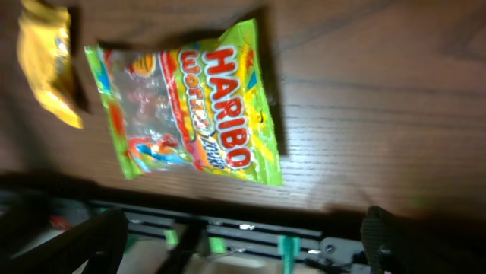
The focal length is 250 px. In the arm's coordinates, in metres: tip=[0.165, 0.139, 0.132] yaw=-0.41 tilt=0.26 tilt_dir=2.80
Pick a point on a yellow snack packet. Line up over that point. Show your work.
Yellow snack packet: at (44, 21)
Going straight down, the gripper lands at: (284, 106)
Error right in the image ≈ -0.230 m
Error up in the image ≈ 0.070 m
Image right, in the arm's axes = (cos(yaw), sin(yaw)) = (cos(-0.41), sin(-0.41)) = (0.917, -0.399)
Image up, in the arm's axes = (-sin(yaw), cos(yaw)) = (0.399, 0.917)
Move = error right × image right + error up × image up = -0.230 × (0.917, -0.399) + 0.070 × (0.399, 0.917) = (-0.183, 0.156) m
New position = tip + move = (0.165, 0.139) + (-0.183, 0.156) = (-0.018, 0.295) m
Length of the move = √((-0.183)² + 0.156²) = 0.240 m
Lined up to begin with (within 0.02 m)? 0.240 ≥ 0.02, so no
